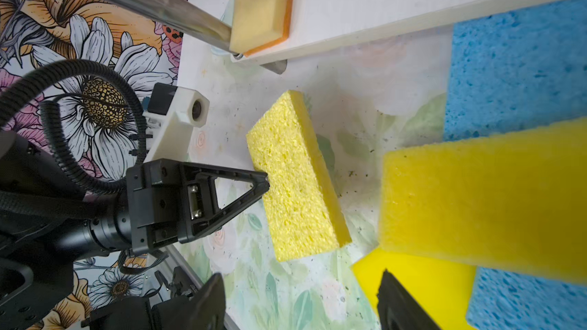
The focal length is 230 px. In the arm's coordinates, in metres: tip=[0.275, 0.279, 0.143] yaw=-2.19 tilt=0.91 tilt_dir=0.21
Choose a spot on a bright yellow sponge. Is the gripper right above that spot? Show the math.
Bright yellow sponge: at (512, 203)
Going straight down, the gripper lands at: (389, 240)
Error right in the image ≈ 0.064 m
Error up in the image ≈ 0.029 m
Image right, in the arm's axes = (cos(yaw), sin(yaw)) = (cos(-2.19), sin(-2.19)) = (-0.580, -0.814)
Image up, in the arm's axes = (-sin(yaw), cos(yaw)) = (0.814, -0.580)
Move = error right × image right + error up × image up = 0.064 × (-0.580, -0.814) + 0.029 × (0.814, -0.580) = (-0.014, -0.069) m
New position = tip + move = (0.275, 0.279) + (-0.014, -0.069) = (0.261, 0.210) m
Length of the move = √((-0.014)² + (-0.069)²) = 0.070 m
Lined up (within 0.02 m)? 0.070 ≥ 0.02, so no
